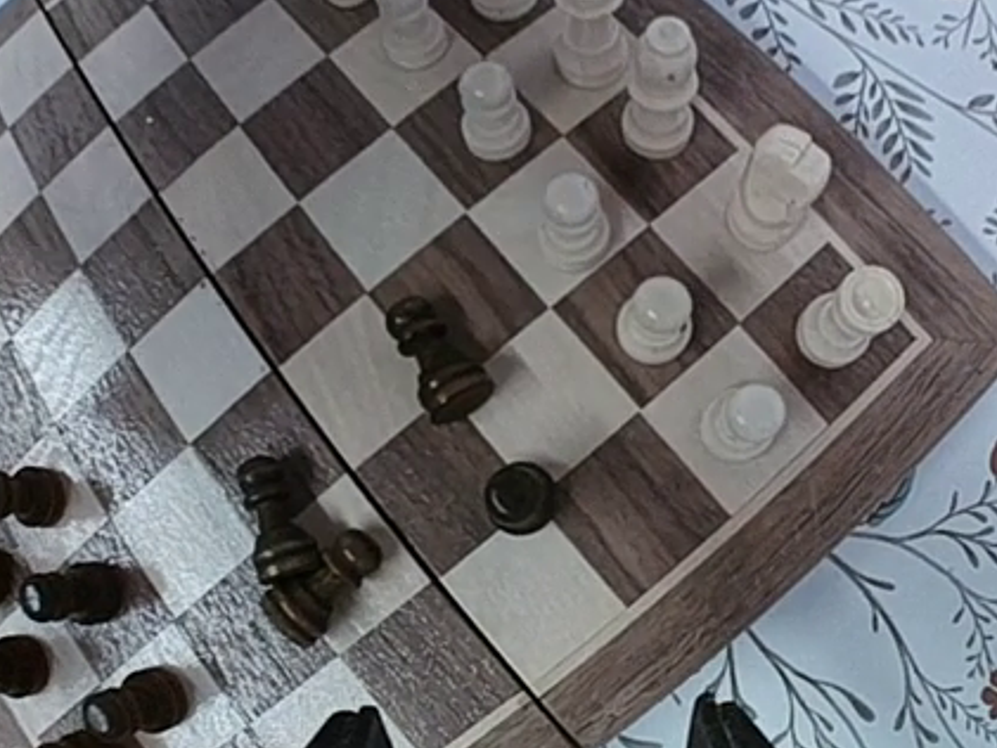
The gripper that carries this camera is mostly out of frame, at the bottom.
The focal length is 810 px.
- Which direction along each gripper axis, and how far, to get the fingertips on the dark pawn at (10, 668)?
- It's 128mm to the left, 58mm down and 48mm forward.
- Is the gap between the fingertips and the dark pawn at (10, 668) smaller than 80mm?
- No
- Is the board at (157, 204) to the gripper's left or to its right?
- left
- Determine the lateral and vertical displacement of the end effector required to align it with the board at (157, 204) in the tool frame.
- The sideways and vertical offset from the gripper's axis to the board at (157, 204) is 97mm to the left and 33mm up.
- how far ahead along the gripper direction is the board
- 130mm from the fingertips.
